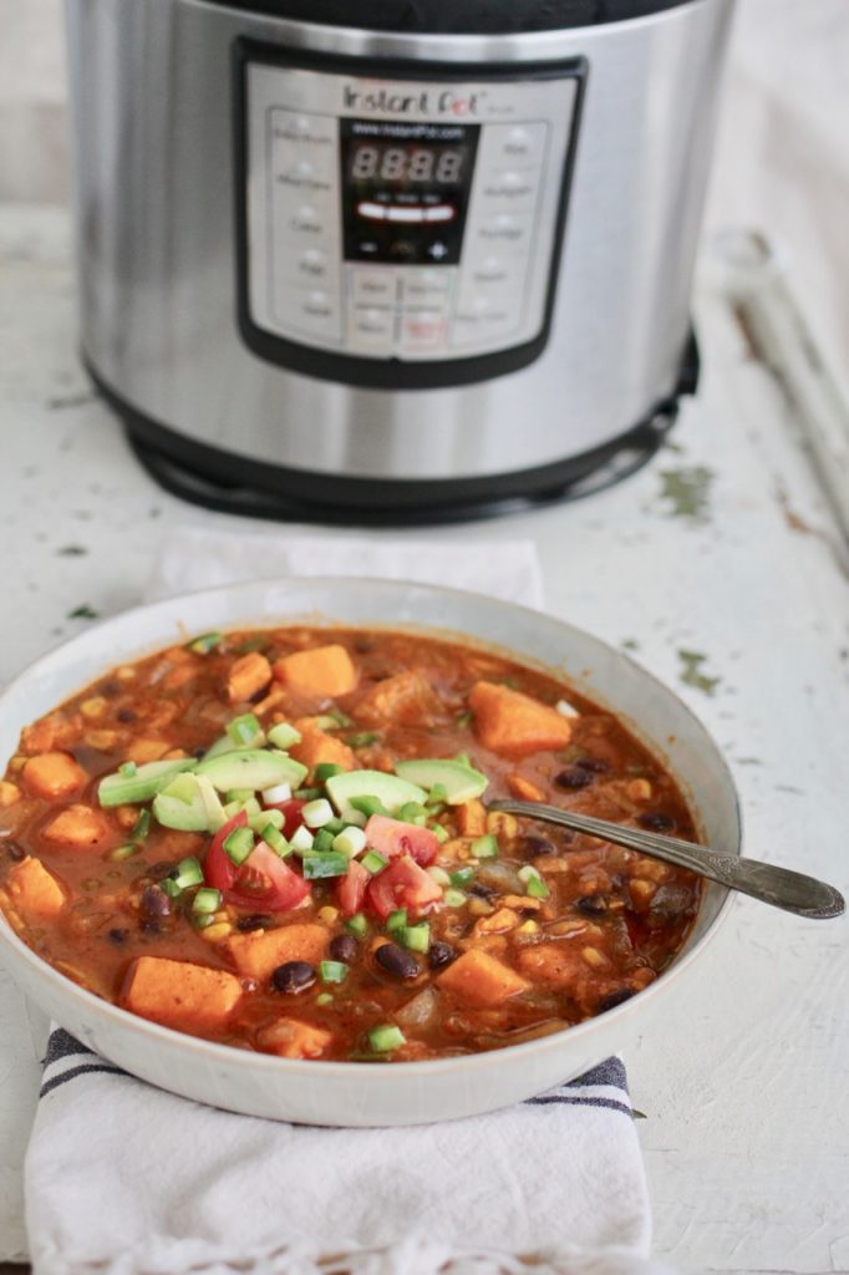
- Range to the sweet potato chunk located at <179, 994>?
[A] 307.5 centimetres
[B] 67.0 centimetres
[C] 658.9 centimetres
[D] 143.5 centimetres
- [B] 67.0 centimetres
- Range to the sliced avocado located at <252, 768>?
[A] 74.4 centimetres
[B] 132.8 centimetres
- [A] 74.4 centimetres
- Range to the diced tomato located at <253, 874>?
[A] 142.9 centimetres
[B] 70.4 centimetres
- [B] 70.4 centimetres
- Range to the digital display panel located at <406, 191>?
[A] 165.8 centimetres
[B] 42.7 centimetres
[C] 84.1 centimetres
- [C] 84.1 centimetres
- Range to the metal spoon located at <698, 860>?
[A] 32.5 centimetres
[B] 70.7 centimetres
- [B] 70.7 centimetres
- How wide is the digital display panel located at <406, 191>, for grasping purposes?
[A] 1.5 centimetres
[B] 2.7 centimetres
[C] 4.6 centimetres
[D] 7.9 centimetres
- [C] 4.6 centimetres
